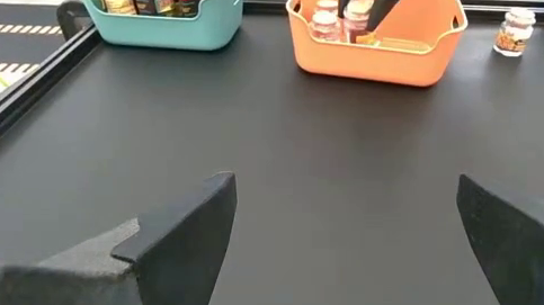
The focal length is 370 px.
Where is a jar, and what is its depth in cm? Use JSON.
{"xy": [517, 27], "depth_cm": 49.8}
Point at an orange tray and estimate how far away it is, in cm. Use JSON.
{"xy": [419, 30], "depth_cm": 51.7}
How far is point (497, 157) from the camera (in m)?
0.352
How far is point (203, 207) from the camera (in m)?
0.083
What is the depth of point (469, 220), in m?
0.101
